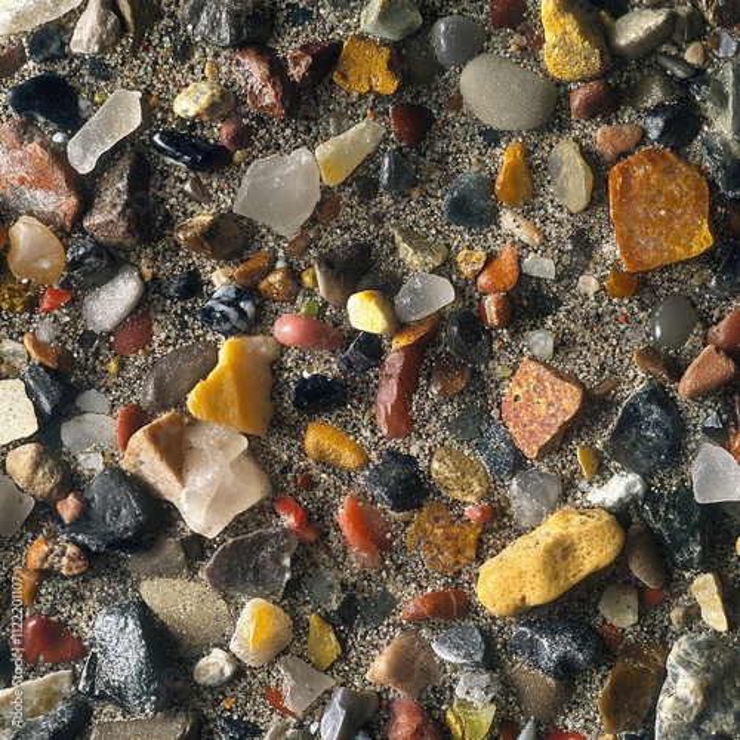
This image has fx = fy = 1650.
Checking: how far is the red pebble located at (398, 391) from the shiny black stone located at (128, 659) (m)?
0.064
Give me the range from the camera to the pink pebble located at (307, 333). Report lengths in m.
0.272
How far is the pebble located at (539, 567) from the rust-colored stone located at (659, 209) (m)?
0.060
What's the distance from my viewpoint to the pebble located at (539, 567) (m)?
0.263
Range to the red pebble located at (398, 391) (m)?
0.271
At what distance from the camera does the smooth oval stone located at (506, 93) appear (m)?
0.266
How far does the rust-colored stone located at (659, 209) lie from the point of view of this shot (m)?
0.263
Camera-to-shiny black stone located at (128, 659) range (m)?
0.276
